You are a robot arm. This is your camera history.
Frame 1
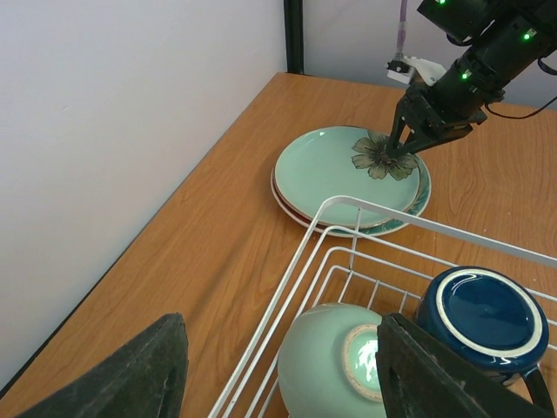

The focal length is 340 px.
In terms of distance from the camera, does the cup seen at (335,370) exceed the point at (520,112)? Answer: No.
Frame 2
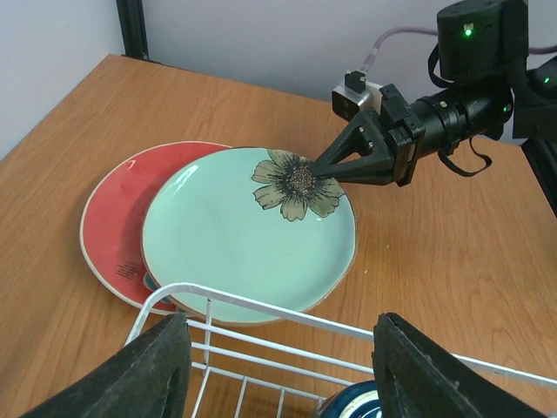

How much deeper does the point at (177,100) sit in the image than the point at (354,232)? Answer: 18.5 cm.
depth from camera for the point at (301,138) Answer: 48.8 cm.
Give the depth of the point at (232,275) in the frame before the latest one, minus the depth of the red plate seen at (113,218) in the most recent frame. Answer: 8.1 cm.
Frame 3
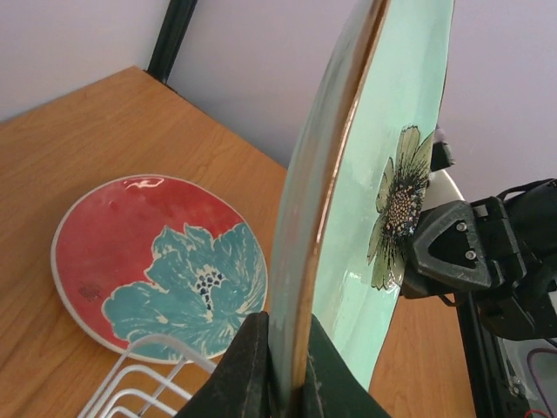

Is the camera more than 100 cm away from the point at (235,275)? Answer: No.
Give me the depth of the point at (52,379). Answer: 25.6 cm.
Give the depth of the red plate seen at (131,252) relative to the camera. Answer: 34.2 cm.
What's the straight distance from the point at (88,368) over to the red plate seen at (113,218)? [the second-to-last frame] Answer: 13.5 cm.
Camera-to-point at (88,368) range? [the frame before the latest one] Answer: 26.6 cm.
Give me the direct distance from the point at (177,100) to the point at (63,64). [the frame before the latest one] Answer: 15.0 cm.
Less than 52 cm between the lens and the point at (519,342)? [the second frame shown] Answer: Yes.
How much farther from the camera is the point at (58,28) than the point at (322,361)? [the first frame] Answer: 5.5 cm.
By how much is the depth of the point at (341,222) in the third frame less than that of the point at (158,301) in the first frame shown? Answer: 25.0 cm.
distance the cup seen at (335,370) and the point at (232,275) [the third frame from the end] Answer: 19.6 cm.
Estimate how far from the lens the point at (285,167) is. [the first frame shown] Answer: 48.6 cm.
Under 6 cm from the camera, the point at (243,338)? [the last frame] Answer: No.
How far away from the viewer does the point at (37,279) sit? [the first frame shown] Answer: 35.6 cm.
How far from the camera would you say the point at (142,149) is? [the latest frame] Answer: 45.2 cm.
